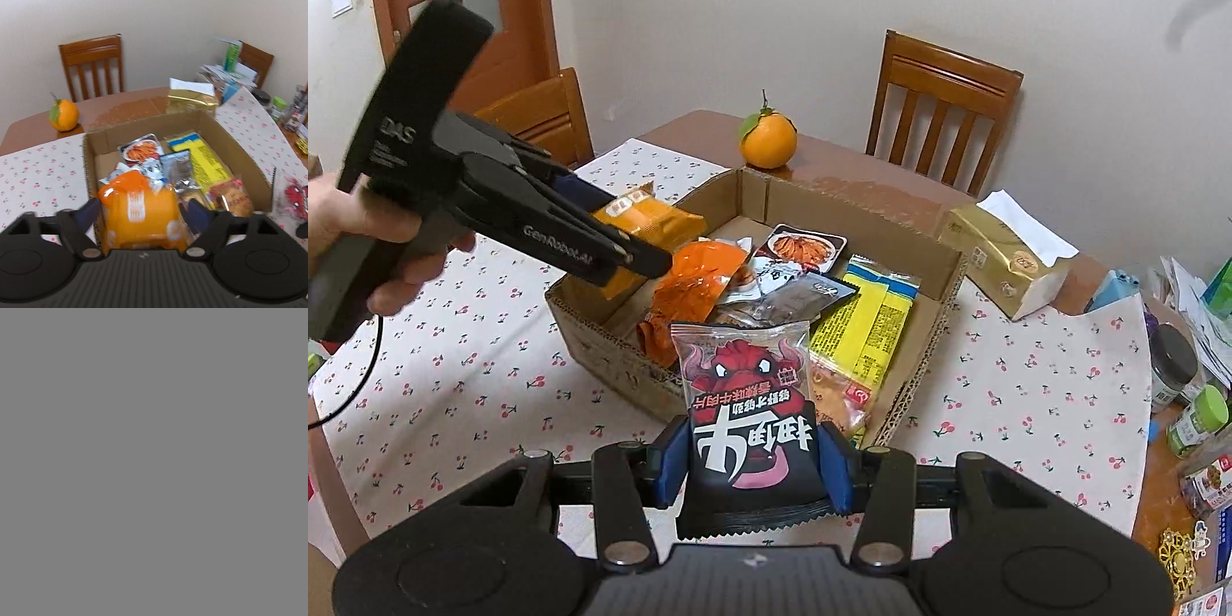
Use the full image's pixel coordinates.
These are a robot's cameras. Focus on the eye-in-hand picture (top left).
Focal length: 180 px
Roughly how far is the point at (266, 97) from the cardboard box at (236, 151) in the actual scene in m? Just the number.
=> 0.30
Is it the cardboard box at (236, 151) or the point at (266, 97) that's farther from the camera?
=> point at (266, 97)
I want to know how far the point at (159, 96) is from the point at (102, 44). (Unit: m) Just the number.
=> 0.66
